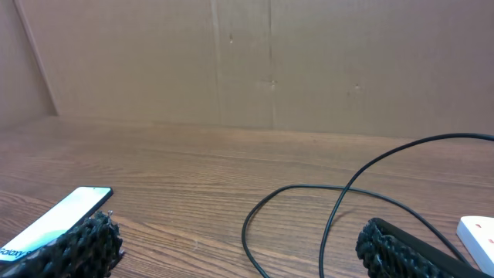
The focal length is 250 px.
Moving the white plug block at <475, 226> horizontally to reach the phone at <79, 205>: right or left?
left
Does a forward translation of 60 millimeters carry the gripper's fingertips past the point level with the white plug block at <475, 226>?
Nope.
